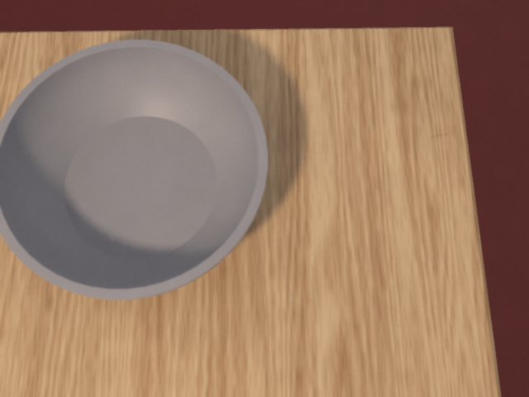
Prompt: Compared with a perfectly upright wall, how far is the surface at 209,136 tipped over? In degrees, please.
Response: 51°

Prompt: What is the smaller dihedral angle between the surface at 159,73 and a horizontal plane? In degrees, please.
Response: 58°

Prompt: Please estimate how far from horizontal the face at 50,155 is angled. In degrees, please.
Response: 43°

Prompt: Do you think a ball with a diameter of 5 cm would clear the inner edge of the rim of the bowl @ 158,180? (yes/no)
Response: yes

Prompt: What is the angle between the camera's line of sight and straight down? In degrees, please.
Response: 19°

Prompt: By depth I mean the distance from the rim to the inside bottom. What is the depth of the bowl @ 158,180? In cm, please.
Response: 3 cm

